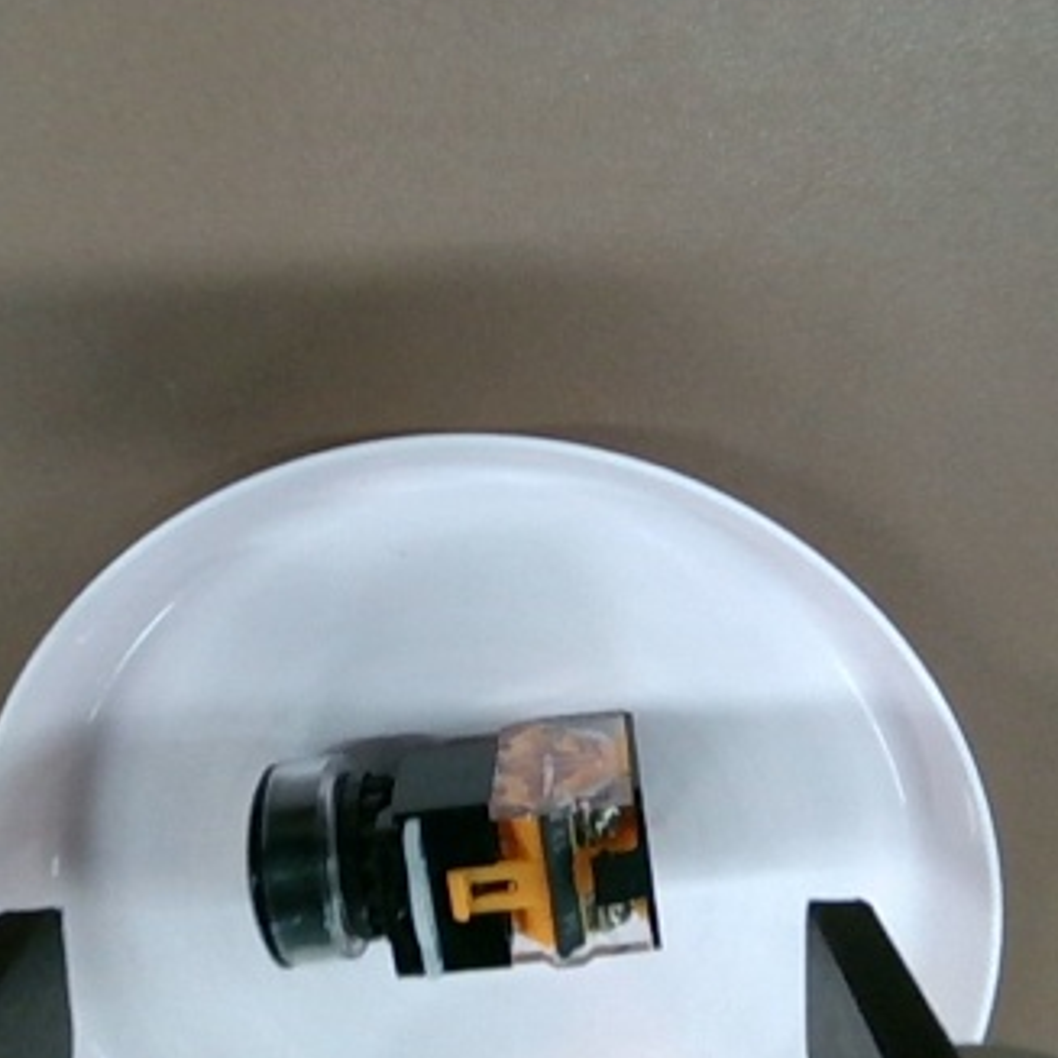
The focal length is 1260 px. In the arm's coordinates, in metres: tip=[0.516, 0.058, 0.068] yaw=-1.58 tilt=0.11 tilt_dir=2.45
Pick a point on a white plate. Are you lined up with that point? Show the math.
White plate: pixel (441, 580)
Going straight down, the gripper lands at: (469, 774)
Offset right in the picture: about -0.006 m
Offset up in the picture: about 0.027 m
Picture right, in the arm's axes = (cos(yaw), sin(yaw)) = (cos(-1.58), sin(-1.58)) = (-0.009, -1.000)
Picture up, in the arm's axes = (-sin(yaw), cos(yaw)) = (1.000, -0.009)
Move = offset right * picture right + offset up * picture up = -0.006 * (-0.009, -1.000) + 0.027 * (1.000, -0.009) = (0.027, 0.006) m
Goal = tip + move = (0.516, 0.058) + (0.027, 0.006) = (0.543, 0.064) m
Length of the move = sqrt(0.027^2 + 0.006^2) = 0.028 m
Lined up (within 0.02 m)? 0.028 >= 0.02, so no
